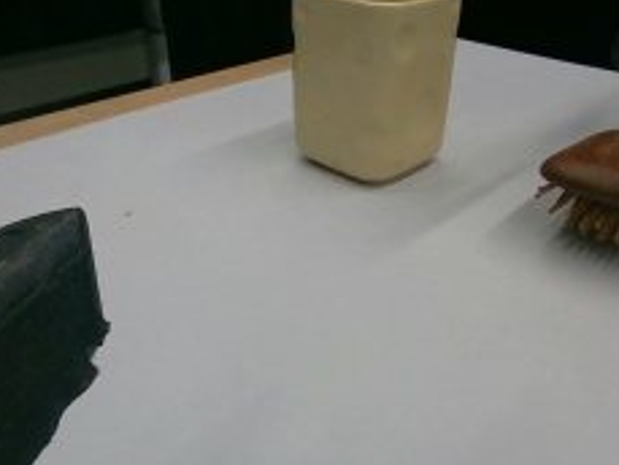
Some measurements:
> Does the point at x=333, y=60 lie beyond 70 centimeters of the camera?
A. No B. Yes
A
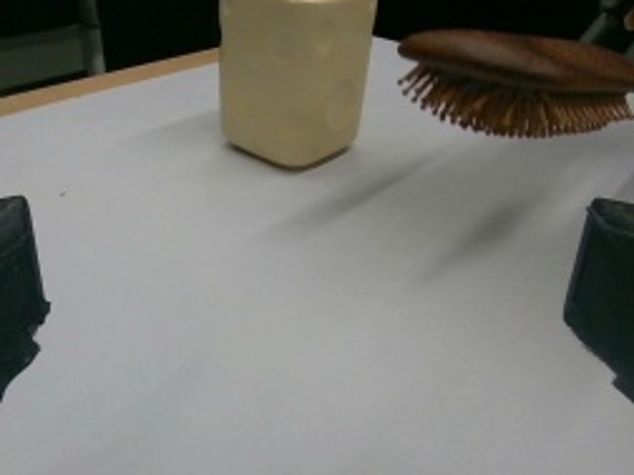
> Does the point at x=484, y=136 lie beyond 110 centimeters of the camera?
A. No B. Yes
A
